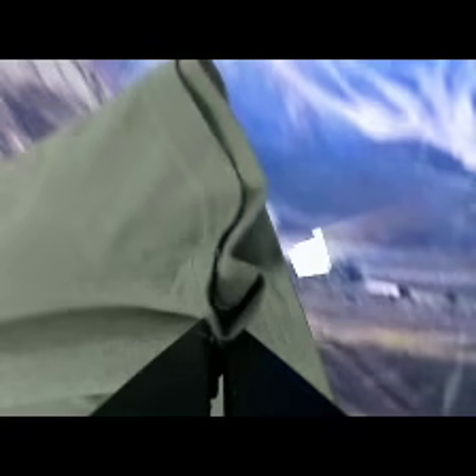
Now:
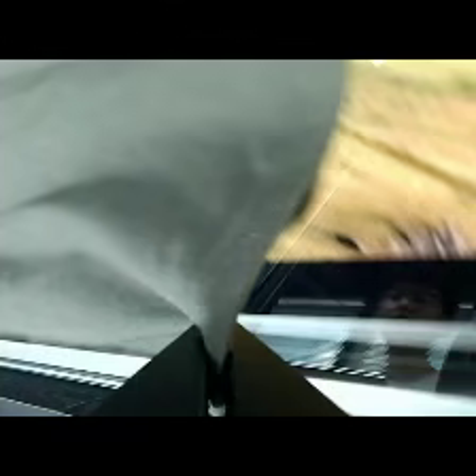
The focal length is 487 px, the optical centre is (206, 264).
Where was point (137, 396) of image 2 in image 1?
on the gripper
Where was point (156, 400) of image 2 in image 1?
on the gripper
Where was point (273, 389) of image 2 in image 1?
on the gripper
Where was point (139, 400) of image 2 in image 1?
on the gripper
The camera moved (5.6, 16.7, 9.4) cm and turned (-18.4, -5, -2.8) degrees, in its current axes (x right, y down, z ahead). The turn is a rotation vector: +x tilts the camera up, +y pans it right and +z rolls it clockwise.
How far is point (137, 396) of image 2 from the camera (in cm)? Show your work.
Same point in image 1: it moves with the camera, so can't triangulate
Depth ≈ 13.0 cm
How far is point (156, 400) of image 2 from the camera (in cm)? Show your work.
Same point in image 1: it moves with the camera, so can't triangulate
Depth ≈ 12.7 cm
